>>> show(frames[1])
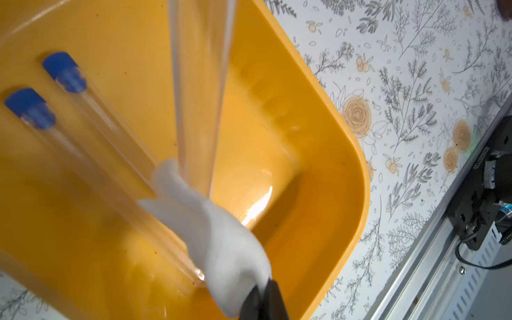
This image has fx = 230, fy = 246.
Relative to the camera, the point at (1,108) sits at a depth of 0.13 meters.
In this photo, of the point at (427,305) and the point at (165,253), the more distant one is the point at (427,305).
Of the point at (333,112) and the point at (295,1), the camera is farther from the point at (295,1).
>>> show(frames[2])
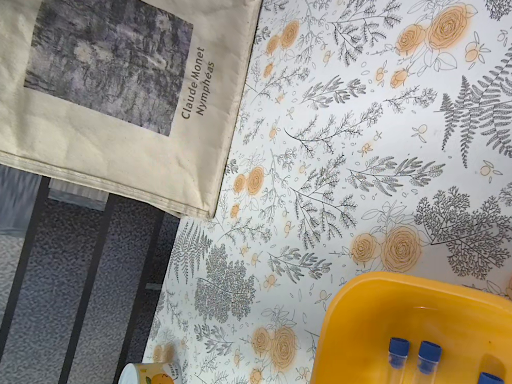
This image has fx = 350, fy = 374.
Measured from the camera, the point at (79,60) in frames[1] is 0.15 meters away.
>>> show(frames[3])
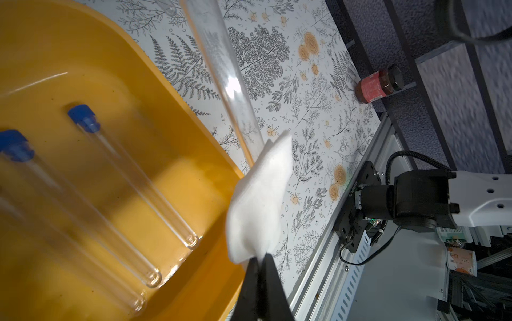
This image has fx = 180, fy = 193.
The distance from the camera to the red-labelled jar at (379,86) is 0.40 meters.
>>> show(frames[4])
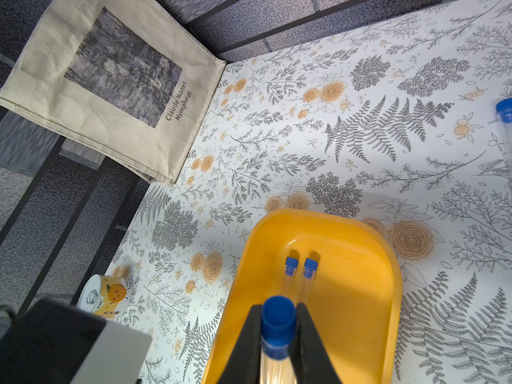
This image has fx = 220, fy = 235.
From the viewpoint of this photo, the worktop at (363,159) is 0.28 meters away.
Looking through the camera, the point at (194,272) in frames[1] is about 0.17 meters away.
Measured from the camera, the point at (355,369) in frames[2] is 0.26 meters away.
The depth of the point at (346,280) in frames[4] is 0.23 meters.
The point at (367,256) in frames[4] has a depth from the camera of 0.23 meters.
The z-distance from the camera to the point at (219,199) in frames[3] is 0.22 meters.
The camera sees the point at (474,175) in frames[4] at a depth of 0.20 meters.
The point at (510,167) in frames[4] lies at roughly 0.18 meters from the camera.
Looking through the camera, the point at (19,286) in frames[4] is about 0.53 meters away.
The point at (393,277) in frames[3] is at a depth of 0.42 meters.
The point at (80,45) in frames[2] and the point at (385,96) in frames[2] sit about 0.40 meters from each other.
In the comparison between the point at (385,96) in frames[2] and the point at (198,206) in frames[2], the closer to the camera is the point at (385,96) in frames[2].
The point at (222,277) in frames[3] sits 0.17 meters from the camera.
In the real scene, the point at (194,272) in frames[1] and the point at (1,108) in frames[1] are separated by 0.15 meters, point to point.
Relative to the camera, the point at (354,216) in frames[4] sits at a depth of 0.26 meters.
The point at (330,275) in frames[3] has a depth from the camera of 0.31 meters.
